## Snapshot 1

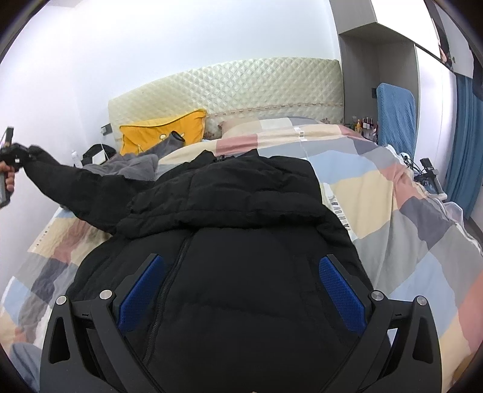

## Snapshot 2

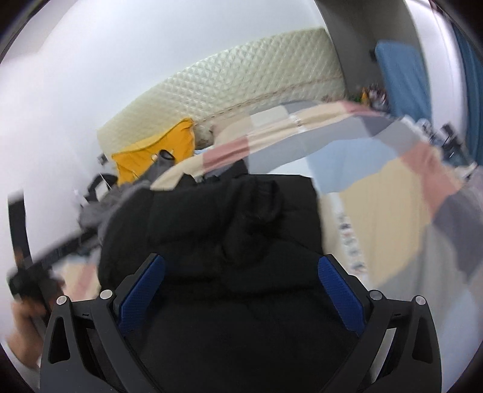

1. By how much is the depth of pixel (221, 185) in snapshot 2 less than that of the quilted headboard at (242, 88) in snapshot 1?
0.74m
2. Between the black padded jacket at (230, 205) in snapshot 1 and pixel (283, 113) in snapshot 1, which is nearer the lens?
The black padded jacket at (230, 205) in snapshot 1
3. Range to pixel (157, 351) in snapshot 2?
Approx. 0.16m
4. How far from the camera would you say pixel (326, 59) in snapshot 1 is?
Approx. 0.88m
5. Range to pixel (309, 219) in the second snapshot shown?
Approx. 0.26m
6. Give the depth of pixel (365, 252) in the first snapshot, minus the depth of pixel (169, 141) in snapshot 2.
-0.66m
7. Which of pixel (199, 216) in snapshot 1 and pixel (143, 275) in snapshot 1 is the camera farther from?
Pixel (199, 216) in snapshot 1
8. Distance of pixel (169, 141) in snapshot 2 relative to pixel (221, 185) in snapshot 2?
Approx. 0.81m
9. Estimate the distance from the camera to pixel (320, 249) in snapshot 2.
Approx. 0.23m
